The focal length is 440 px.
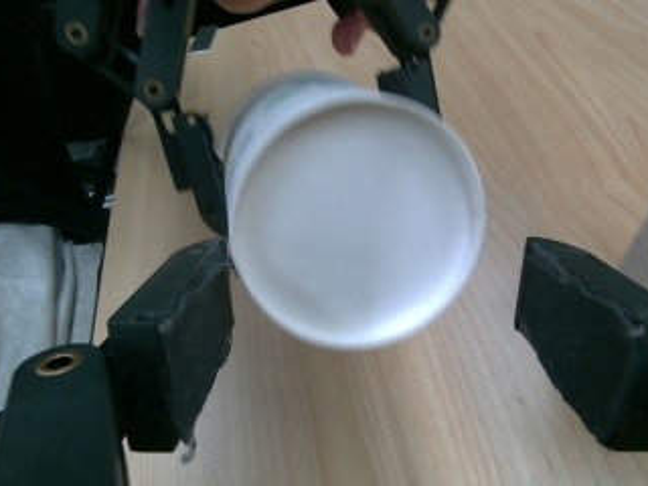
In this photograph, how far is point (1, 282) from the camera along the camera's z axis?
0.257 metres

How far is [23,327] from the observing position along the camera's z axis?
241mm

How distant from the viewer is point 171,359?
69mm

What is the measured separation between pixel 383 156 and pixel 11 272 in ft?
0.856

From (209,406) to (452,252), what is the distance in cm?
15.4

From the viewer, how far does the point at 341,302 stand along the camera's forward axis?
0.125 meters

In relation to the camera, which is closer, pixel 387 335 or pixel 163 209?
pixel 387 335

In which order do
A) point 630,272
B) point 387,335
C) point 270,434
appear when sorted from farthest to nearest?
point 270,434, point 630,272, point 387,335

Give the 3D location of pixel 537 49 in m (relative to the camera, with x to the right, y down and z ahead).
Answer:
(0.166, -0.150, 0.334)

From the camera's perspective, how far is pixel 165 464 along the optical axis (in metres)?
0.206

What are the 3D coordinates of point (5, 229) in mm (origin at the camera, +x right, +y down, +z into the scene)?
(-218, -9, 307)

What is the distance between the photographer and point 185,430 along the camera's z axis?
2.98 inches

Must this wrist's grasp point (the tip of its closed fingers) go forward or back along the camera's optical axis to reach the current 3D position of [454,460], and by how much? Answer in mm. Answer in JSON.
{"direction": "forward", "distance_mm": 69}

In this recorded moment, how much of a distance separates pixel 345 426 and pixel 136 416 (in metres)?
0.145

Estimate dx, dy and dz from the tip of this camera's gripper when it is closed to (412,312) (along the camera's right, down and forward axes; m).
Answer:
(0.013, 0.014, 0.014)

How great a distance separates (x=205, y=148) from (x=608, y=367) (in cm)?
11.4

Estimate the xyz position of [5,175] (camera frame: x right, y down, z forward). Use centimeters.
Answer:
(-27.5, -5.9, 38.8)

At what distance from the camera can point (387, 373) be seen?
8.22 inches

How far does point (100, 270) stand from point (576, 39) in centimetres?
39.1

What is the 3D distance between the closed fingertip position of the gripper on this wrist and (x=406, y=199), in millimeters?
20

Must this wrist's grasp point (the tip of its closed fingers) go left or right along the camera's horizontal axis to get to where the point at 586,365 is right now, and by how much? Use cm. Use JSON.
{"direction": "right", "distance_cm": 3.3}

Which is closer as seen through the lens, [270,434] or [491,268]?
[270,434]

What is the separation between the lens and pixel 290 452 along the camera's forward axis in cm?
19.7

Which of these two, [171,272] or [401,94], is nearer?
[171,272]

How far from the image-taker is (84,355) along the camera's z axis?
69 mm

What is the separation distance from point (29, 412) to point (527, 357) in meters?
0.196

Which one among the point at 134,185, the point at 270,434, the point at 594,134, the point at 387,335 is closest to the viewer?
the point at 387,335
